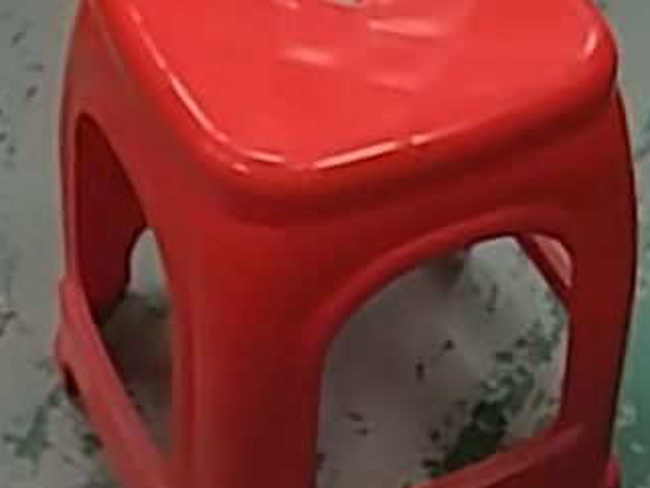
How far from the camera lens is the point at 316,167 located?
814 millimetres

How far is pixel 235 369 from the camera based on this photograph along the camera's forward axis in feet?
3.022

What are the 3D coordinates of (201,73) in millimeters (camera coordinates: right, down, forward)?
(-68, -94, 831)

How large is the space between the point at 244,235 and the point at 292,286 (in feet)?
0.128

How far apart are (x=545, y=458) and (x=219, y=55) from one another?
401 millimetres

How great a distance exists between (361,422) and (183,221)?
1.301ft

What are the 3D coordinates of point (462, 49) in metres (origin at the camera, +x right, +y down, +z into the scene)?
(0.079, -0.111, 0.860)

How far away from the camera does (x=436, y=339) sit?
4.165ft

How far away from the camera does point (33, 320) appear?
124.8 centimetres

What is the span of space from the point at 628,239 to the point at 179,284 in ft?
0.912

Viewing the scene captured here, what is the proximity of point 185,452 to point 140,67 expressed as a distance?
11.11 inches

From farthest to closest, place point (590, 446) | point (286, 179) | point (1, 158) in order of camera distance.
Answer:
1. point (1, 158)
2. point (590, 446)
3. point (286, 179)

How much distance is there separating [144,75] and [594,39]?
0.879 ft

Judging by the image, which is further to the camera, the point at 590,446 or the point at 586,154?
the point at 590,446

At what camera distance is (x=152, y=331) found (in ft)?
4.196

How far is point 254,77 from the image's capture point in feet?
2.726

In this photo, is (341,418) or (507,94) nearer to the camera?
(507,94)

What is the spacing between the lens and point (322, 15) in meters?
0.875

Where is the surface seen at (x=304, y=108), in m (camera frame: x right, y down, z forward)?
(-0.011, -0.074, 0.825)

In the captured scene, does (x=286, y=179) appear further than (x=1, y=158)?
No

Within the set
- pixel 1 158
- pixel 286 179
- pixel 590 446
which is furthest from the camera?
pixel 1 158

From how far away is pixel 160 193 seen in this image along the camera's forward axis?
2.899 ft

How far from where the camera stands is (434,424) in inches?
48.42
